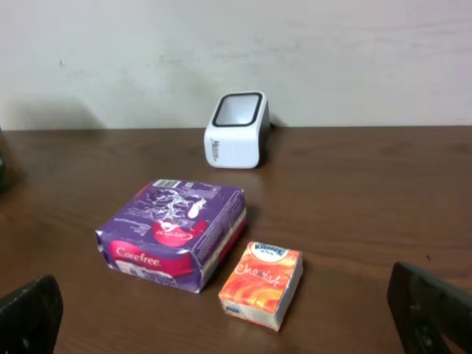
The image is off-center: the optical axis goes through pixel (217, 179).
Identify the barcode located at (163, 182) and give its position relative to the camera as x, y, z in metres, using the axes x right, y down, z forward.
(-0.066, 0.003, 0.398)
